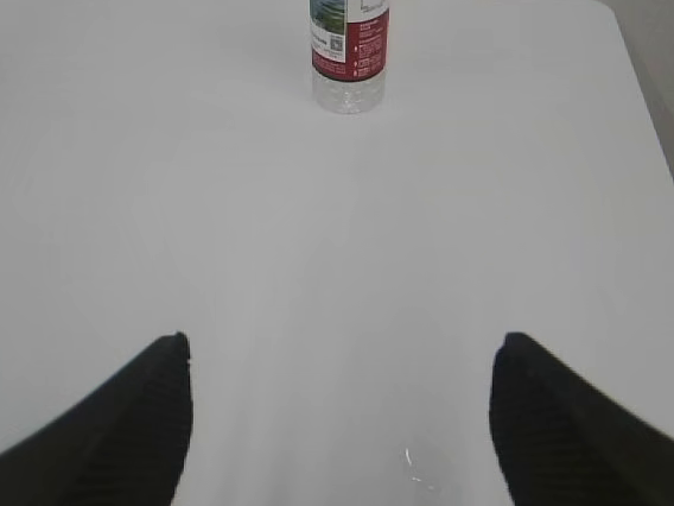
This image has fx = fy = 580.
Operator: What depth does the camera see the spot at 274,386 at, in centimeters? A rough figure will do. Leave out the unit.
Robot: 35
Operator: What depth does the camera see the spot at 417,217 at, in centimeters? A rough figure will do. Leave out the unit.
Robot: 42
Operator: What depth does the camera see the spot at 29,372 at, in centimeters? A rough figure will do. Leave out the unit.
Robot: 36
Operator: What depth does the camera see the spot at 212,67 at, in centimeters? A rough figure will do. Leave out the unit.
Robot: 53
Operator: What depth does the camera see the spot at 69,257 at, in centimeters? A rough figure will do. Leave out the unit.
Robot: 40
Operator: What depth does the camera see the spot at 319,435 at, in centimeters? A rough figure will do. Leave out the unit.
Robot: 33
